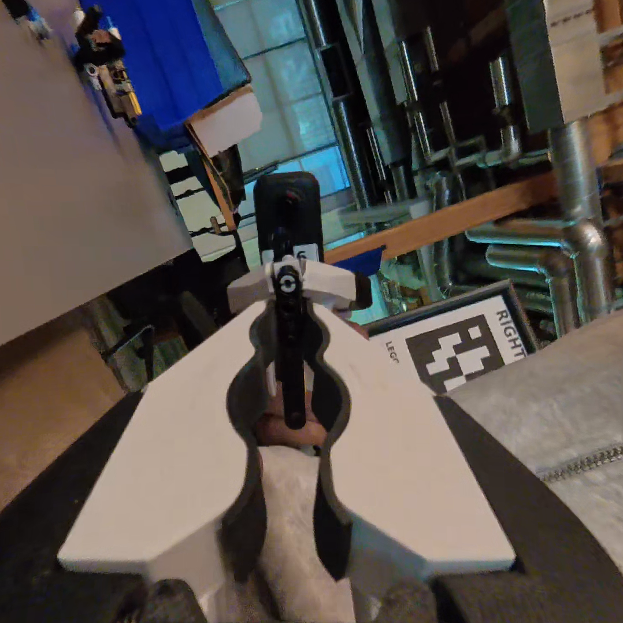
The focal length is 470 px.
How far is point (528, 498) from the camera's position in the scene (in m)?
0.072

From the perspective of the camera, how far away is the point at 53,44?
28.7 cm

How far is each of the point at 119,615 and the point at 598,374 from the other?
0.284 meters

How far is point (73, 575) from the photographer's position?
2.31 inches

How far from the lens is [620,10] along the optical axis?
290.6 centimetres

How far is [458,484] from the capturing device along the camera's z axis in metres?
0.074

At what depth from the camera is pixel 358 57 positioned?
5151 millimetres

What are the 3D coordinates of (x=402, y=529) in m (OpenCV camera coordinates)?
(0.013, 0.032, 0.066)

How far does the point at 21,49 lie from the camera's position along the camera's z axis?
8.59 inches

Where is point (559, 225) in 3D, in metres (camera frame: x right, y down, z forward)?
(1.411, -0.468, 2.751)

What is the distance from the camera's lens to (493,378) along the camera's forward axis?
312 mm

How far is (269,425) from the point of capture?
26.7cm

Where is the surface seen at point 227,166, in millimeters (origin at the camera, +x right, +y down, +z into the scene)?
(-309, -518, 1747)
